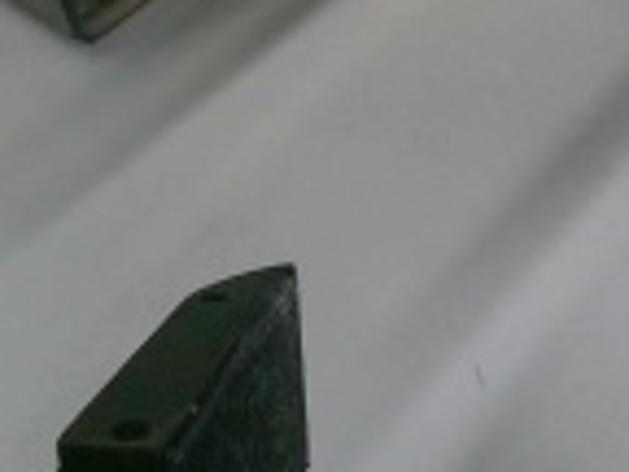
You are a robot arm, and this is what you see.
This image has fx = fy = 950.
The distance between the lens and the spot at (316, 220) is 17.6 cm.
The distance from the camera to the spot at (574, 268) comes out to 16.6 cm.
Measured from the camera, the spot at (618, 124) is 18.3 cm away.
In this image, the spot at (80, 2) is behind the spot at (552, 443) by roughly 4.8 cm.
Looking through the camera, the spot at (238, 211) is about 17.8 cm away.
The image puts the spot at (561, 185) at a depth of 17.6 cm.
